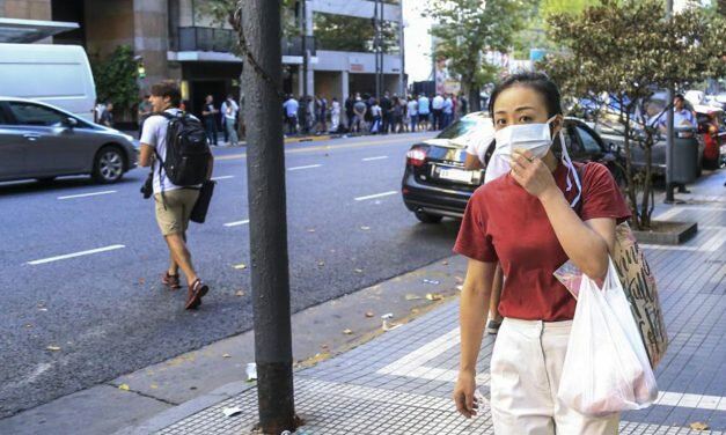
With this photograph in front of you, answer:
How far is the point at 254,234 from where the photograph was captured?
4.34 meters

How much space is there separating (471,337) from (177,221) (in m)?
4.95

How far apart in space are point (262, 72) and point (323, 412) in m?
1.80

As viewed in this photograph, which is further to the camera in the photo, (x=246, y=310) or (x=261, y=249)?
(x=246, y=310)

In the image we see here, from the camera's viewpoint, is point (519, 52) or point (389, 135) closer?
point (389, 135)

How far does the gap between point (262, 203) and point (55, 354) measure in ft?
8.59

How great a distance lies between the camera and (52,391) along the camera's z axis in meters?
5.35

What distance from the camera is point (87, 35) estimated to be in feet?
119

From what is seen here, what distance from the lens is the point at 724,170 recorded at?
62.9ft

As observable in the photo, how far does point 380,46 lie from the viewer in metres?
45.9

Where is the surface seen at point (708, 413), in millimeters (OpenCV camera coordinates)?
(1750, 995, 4438)

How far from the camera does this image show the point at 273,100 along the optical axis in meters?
4.24

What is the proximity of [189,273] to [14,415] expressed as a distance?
2412mm

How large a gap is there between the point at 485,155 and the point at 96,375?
9.74ft

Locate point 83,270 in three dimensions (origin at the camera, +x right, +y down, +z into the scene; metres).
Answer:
(-2.75, 0.52, 8.62)

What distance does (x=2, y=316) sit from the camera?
6945mm

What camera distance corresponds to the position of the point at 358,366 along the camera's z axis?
552 cm

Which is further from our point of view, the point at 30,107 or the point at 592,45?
the point at 30,107

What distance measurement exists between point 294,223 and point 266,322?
7.25 m

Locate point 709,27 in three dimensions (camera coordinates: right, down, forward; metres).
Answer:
(3.81, -2.10, 9.62)

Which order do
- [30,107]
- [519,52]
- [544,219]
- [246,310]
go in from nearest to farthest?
[544,219] < [246,310] < [30,107] < [519,52]

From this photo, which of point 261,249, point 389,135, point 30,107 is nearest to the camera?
point 261,249

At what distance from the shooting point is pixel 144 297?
7.61 meters
